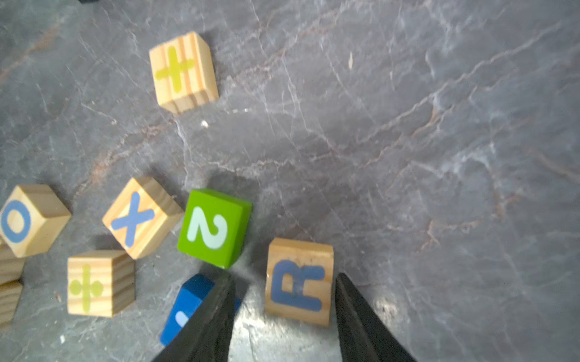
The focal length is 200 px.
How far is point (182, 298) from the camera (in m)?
0.10
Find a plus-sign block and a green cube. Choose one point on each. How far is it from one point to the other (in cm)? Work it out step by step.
Plus-sign block: pixel (182, 65), depth ≈ 10.6 cm
Green cube: pixel (212, 240), depth ≈ 9.8 cm
Offset across the image ≈ 8.5 cm
Depth offset = 10.6 - 9.8 = 0.8 cm
Total distance = √(offset across the image² + depth offset²) = √(8.5² + 0.8²) = 8.5 cm
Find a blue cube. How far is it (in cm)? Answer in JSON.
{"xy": [196, 288], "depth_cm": 10.3}
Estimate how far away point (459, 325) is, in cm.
9.3
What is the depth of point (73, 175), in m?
0.13
